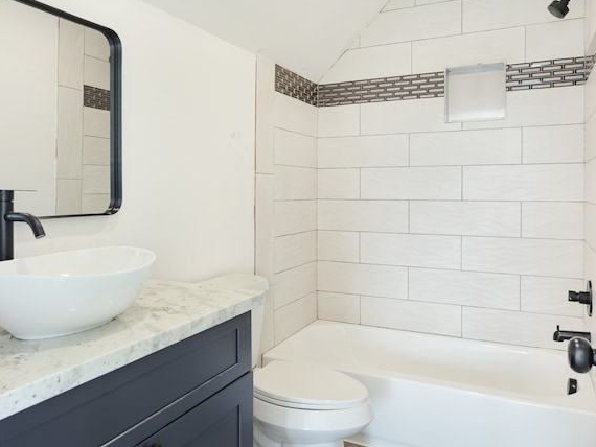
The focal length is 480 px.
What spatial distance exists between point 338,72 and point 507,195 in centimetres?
133

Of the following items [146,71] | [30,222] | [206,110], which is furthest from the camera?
[206,110]

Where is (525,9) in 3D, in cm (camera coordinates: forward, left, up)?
(275, -128, 120)

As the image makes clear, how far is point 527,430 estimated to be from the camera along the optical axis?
216 cm

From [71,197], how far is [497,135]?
2.32 metres

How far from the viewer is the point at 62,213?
1.50m

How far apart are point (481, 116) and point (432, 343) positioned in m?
1.40

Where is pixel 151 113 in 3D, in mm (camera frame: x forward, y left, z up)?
(1859, 573, 429)

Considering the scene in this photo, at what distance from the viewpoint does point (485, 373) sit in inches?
110

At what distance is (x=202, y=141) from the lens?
7.14ft

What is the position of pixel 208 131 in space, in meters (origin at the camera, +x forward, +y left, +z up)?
(2.22, 0.41, 0.43)

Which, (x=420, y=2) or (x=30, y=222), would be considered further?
(x=420, y=2)

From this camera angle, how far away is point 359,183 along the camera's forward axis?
3.17m

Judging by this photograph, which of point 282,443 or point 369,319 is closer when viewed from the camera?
point 282,443

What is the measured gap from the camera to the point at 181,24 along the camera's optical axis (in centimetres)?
203

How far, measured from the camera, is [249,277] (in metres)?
2.27

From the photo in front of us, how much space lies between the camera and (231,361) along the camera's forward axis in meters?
1.37

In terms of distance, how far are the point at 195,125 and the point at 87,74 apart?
0.59 meters

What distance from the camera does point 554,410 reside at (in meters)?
2.11

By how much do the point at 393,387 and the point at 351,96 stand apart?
6.04 feet

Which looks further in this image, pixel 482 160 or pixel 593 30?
pixel 482 160

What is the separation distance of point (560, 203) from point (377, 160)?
3.51 feet

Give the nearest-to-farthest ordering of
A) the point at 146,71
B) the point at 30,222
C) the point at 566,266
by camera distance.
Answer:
the point at 30,222 < the point at 146,71 < the point at 566,266
